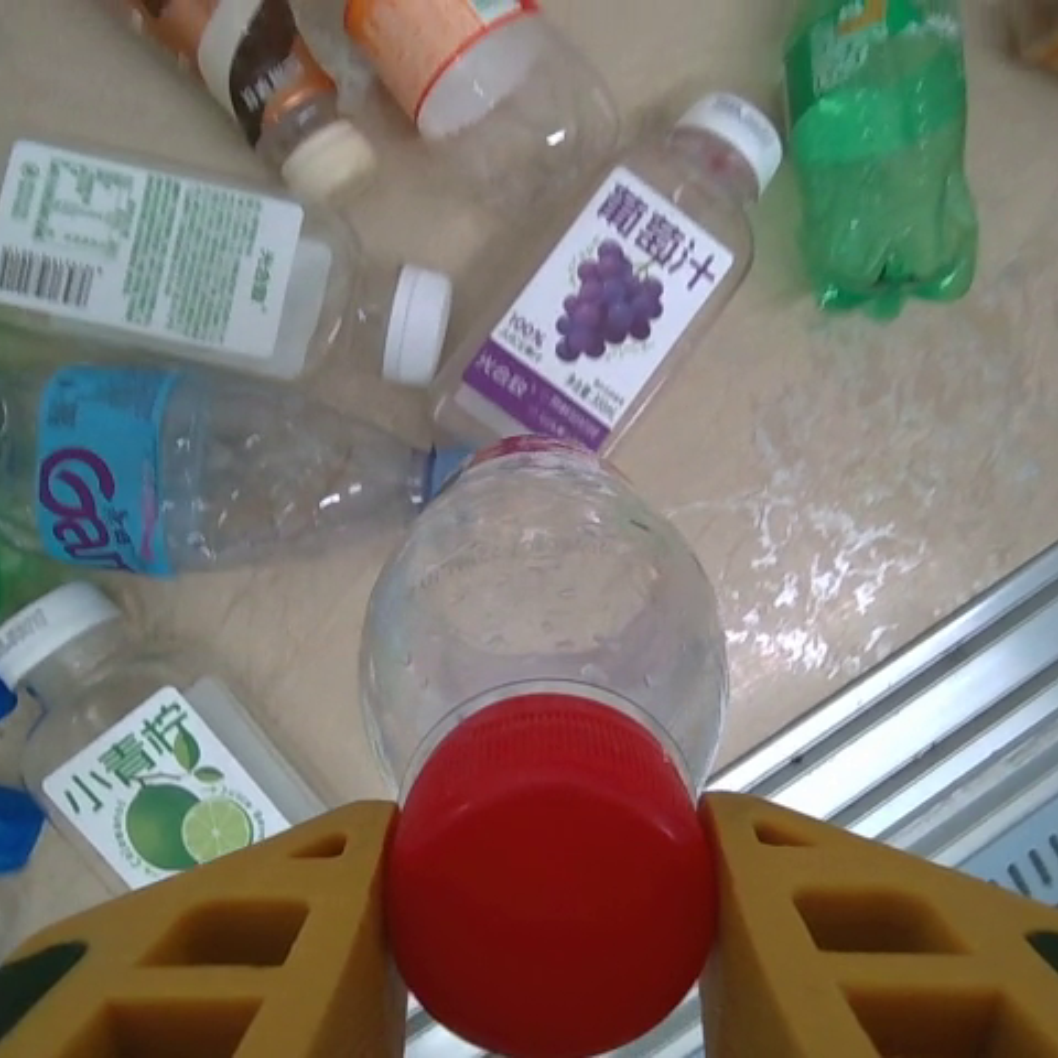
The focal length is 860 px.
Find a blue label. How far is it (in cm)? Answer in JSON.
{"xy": [102, 413], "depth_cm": 26.5}
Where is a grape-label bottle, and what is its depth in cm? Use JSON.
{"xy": [607, 303], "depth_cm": 29.5}
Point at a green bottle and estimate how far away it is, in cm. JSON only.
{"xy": [878, 89], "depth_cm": 29.4}
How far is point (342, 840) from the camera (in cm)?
8.1
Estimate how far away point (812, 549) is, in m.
0.35
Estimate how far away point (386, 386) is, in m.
0.32
